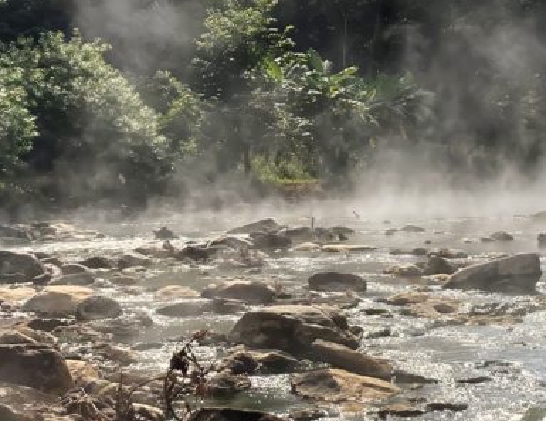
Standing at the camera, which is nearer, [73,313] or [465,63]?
[73,313]

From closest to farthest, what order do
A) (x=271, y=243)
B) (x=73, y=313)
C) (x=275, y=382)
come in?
(x=275, y=382) → (x=73, y=313) → (x=271, y=243)

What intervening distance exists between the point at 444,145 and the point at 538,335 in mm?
28970

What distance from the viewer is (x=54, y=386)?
7.99 m

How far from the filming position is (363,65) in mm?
42167

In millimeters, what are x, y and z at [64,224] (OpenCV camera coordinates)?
(-5413, 367, 25634)

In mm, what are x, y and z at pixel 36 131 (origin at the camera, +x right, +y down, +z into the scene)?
(-7149, -2399, 29785)

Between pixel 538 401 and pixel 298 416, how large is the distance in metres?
1.99

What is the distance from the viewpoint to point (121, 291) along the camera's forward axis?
1445 cm

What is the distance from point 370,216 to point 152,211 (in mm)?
6981

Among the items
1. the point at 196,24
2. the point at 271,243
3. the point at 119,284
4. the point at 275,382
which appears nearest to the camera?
the point at 275,382

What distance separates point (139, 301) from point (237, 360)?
4597 mm

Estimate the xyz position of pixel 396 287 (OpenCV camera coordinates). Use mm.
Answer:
(1818, 1128, 14509)

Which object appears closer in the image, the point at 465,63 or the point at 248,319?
the point at 248,319

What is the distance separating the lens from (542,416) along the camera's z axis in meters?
7.59

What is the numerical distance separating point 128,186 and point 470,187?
13.8 metres

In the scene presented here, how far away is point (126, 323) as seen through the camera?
38.1ft

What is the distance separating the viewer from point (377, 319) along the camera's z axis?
38.9ft

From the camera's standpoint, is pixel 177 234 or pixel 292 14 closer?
pixel 177 234

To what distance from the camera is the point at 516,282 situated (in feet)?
46.2

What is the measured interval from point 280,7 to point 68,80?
13599mm

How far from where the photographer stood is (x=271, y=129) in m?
34.9

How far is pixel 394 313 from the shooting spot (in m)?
12.2
